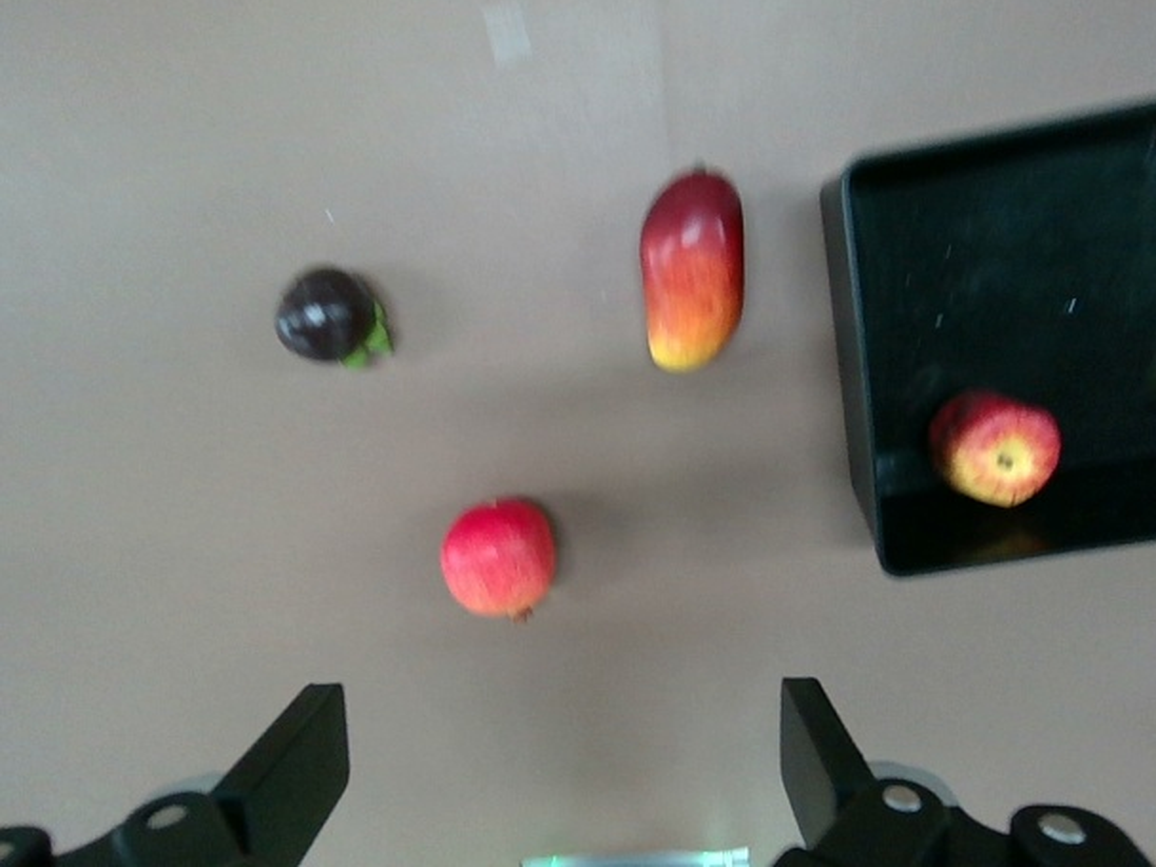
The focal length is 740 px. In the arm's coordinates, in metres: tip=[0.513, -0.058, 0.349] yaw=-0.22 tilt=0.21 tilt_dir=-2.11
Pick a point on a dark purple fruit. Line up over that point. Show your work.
Dark purple fruit: pixel (327, 310)
Where the gripper would land: (632, 365)
Error right in the picture ≈ -0.183 m
Error up in the picture ≈ 0.046 m
Picture right, in the arm's axes = (cos(yaw), sin(yaw)) = (cos(-0.22), sin(-0.22)) = (0.976, -0.218)
Picture up, in the arm's axes = (-sin(yaw), cos(yaw)) = (0.218, 0.976)
Move = error right × picture right + error up × picture up = -0.183 × (0.976, -0.218) + 0.046 × (0.218, 0.976) = (-0.169, 0.085) m
Goal = tip + move = (0.513, -0.058) + (-0.169, 0.085) = (0.344, 0.027) m
Length of the move = √((-0.169)² + 0.085²) = 0.189 m
Lined up before the move (within 0.02 m)? 0.189 ≥ 0.02, so no
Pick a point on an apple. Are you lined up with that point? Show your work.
Apple: pixel (995, 443)
Where the gripper would land: (632, 365)
Error right in the picture ≈ 0.221 m
Error up in the picture ≈ -0.037 m
Picture right, in the arm's axes = (cos(yaw), sin(yaw)) = (cos(-0.22), sin(-0.22)) = (0.976, -0.218)
Picture up, in the arm's axes = (-sin(yaw), cos(yaw)) = (0.218, 0.976)
Move = error right × picture right + error up × picture up = 0.221 × (0.976, -0.218) + (-0.037) × (0.218, 0.976) = (0.208, -0.084) m
Goal = tip + move = (0.513, -0.058) + (0.208, -0.084) = (0.721, -0.142) m
Length of the move = √(0.208² + (-0.084)²) = 0.224 m
Lined up (within 0.02 m)? 0.224 ≥ 0.02, so no
